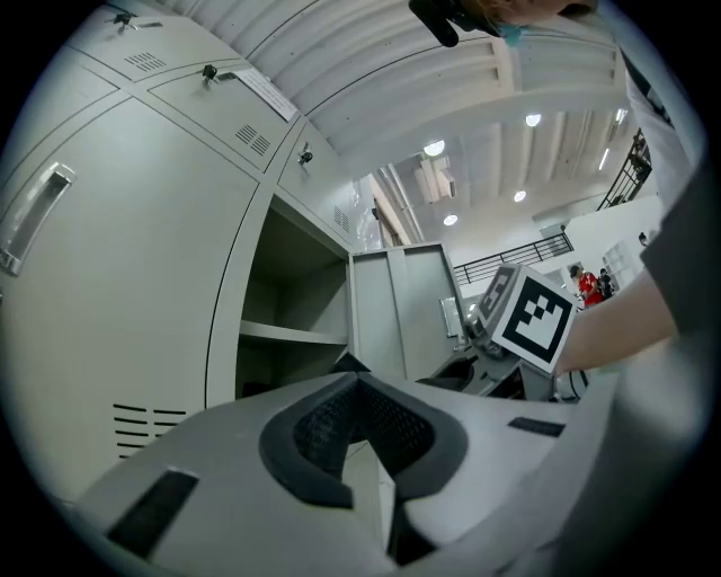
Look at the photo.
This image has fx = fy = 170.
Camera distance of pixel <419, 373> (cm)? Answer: about 31.6cm
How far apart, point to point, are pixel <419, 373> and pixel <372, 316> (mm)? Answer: about 161mm
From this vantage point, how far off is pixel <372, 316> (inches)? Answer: about 15.1in
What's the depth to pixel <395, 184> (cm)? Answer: about 407.6cm
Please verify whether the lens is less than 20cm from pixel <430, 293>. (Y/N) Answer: N
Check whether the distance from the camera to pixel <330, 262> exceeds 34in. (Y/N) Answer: N
